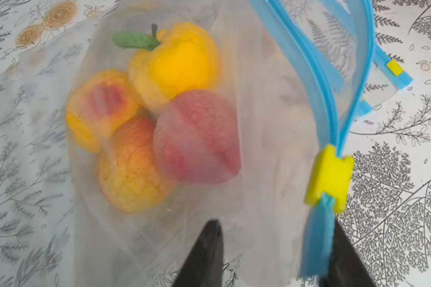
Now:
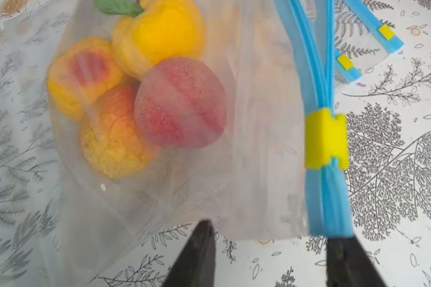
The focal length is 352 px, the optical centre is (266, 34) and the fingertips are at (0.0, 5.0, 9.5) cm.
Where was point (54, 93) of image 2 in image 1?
[72, 125]
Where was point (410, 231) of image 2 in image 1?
[420, 283]
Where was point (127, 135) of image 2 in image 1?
[146, 166]
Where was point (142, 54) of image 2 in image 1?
[158, 88]
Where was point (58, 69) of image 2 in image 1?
[76, 102]
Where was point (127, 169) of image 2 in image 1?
[146, 202]
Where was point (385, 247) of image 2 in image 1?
out of view
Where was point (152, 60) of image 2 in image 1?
[169, 93]
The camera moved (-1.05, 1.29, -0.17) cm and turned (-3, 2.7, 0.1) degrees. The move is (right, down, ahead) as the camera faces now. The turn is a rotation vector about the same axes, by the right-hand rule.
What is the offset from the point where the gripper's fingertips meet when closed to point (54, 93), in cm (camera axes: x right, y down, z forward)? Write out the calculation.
In image 1: (72, 125)
Lens distortion: small, but non-square pixels can throw off triangulation
Depth ≈ 27.1 cm
Right of the camera ≈ -16.3 cm
Down from the camera ≈ 4.3 cm
From the fingertips = (right, down, depth) - fingertips = (-16.3, 4.3, 27.1) - (0.0, 5.0, 9.5) = (-16.3, -0.7, 17.6) cm
Would closing now pinch that exact spot? no
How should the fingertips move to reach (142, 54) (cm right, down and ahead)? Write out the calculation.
In image 1: (158, 88)
Lens distortion: small, but non-square pixels can throw off triangulation
Depth ≈ 24.4 cm
Right of the camera = (x - centre x) * depth / focal length = (142 - 266) * 24.4 / 352 = -8.6 cm
Down from the camera = (y - centre y) * depth / focal length = (54 - 34) * 24.4 / 352 = 1.4 cm
From the fingertips = (right, down, depth) - fingertips = (-8.6, 1.4, 24.4) - (0.0, 5.0, 9.5) = (-8.6, -3.6, 14.9) cm
Would closing now pinch that exact spot? no
